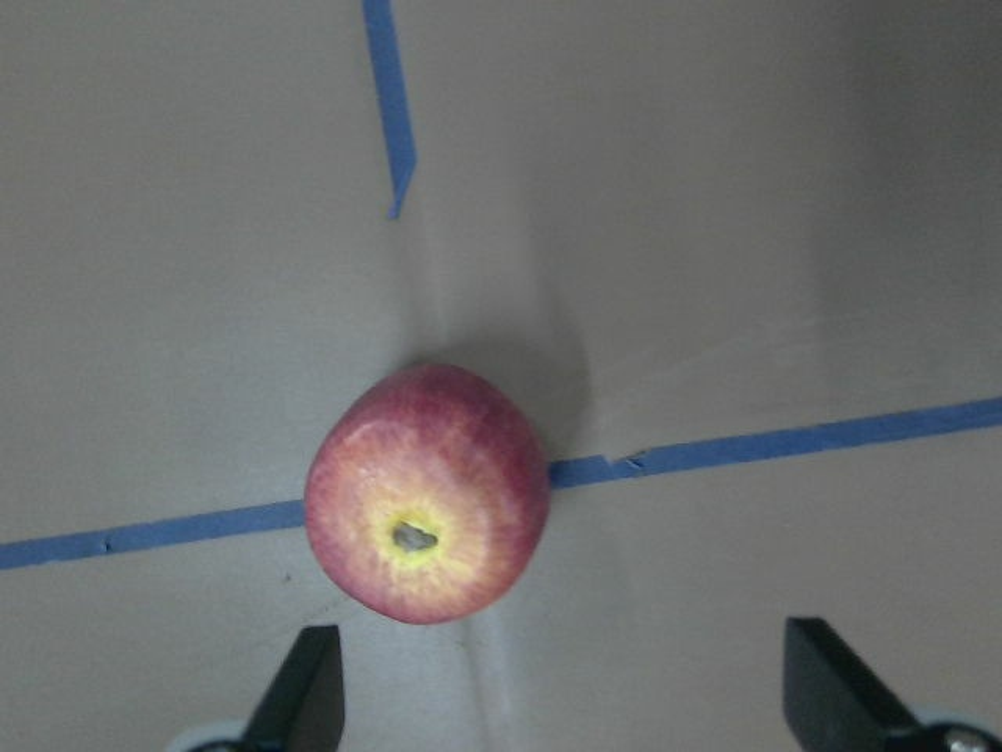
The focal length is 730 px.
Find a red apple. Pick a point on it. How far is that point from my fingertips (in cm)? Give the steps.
Where the fingertips would meet: at (557, 638), depth ≈ 16.0 cm
Red apple: at (429, 484), depth ≈ 19.8 cm
Forward = object depth - fingertip depth = 19.8 - 16.0 = 3.8 cm
Right of the fingertips ≈ -3.2 cm
Down from the fingertips ≈ -2.8 cm
Straight-line distance = √(forward² + right² + down²) = √(3.8² + (-3.2)² + (-2.8)²) = 5.7 cm
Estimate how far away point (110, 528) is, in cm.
27.4
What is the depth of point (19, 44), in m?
0.254
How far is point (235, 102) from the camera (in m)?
0.252
